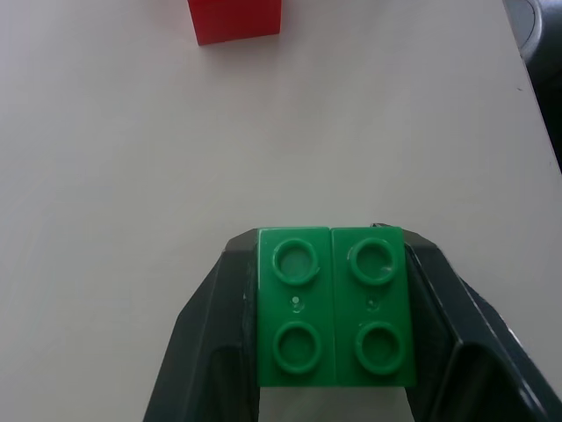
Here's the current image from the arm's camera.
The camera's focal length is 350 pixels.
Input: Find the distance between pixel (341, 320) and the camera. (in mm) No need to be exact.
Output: 70 millimeters
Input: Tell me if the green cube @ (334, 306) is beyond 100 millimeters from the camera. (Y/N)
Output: N
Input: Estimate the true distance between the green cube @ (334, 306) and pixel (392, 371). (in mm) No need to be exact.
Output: 16 millimeters
